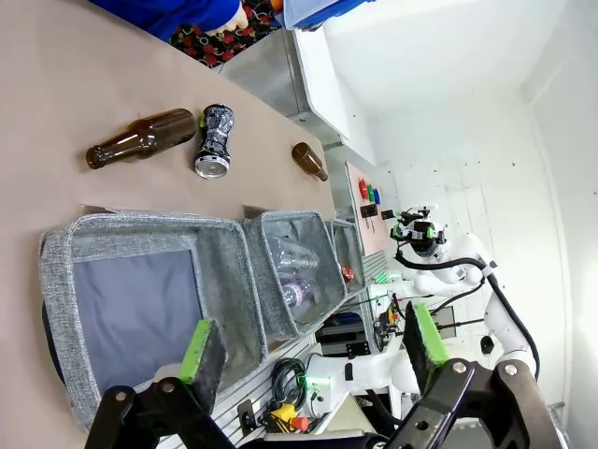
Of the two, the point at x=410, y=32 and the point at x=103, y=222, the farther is the point at x=410, y=32.
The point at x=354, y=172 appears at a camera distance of 87.3 inches.
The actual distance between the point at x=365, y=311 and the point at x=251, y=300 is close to 65.6 inches.
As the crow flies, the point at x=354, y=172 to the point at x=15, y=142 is 82.4 inches.
